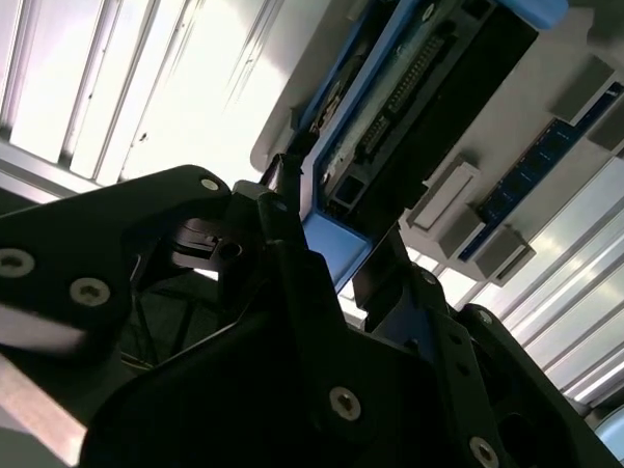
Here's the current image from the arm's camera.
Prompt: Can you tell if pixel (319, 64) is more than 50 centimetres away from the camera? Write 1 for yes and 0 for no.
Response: 0

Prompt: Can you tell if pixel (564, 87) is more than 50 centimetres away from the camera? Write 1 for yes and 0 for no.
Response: 0

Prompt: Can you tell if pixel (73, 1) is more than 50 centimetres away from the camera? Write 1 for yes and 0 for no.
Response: 0

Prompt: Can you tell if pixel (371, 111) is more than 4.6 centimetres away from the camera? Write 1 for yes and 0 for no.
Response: 1

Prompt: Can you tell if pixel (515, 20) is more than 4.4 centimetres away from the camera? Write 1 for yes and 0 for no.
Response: 1

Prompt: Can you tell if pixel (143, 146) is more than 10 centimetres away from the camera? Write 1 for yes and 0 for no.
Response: 1

